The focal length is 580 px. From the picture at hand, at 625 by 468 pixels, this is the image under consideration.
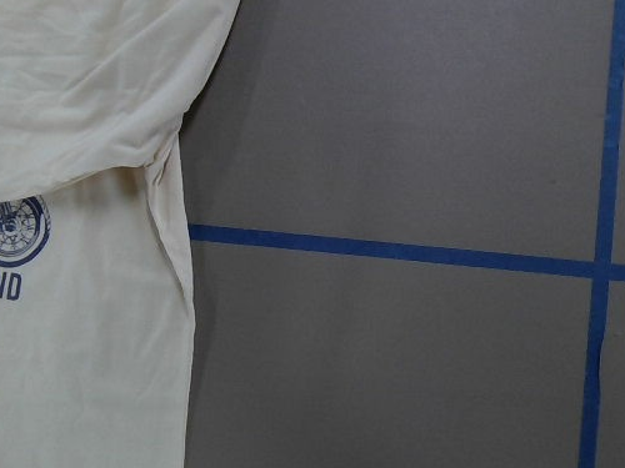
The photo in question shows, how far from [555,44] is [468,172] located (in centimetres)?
9.8

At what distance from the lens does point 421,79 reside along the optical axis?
36.4 centimetres

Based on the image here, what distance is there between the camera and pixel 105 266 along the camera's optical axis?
354 millimetres

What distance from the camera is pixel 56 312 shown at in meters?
0.35

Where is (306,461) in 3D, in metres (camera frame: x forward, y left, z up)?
(0.346, 0.003, -0.137)

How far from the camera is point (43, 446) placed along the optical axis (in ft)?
1.13

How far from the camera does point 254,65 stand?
0.37 metres

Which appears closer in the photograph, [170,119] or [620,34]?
[170,119]

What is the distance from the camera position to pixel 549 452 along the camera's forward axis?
34.3cm

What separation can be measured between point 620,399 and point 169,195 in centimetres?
29.8

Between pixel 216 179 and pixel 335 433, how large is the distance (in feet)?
0.57

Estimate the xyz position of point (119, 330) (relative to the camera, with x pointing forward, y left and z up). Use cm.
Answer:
(35.0, 11.8, -5.9)

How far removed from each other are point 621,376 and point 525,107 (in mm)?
173

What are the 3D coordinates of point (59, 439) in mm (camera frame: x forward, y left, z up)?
(345, 153, -125)

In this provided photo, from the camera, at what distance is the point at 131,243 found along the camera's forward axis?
1.163 feet

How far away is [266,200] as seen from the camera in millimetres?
359

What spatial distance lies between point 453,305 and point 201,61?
0.21m

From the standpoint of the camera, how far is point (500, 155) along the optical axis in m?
0.36

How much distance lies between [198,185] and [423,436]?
0.676 ft
